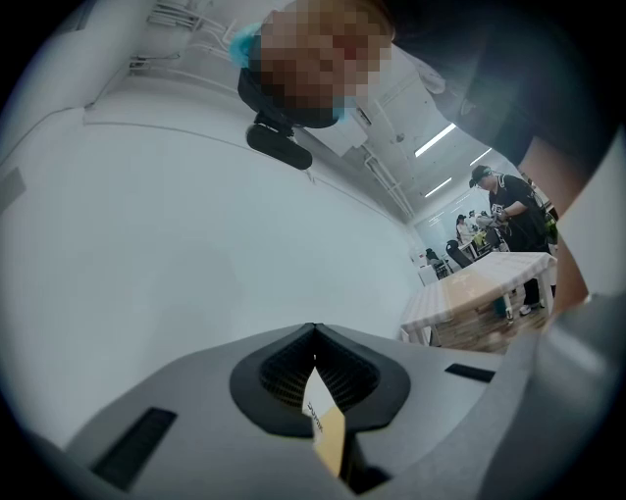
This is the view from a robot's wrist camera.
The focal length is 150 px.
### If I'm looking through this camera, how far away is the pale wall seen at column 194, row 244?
398 millimetres

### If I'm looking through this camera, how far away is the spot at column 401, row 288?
1478 millimetres

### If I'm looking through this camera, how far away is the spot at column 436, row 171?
3925 millimetres

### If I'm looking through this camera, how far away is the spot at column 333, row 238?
984 millimetres

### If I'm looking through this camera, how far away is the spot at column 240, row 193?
639 millimetres

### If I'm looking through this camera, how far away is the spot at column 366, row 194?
2768 millimetres

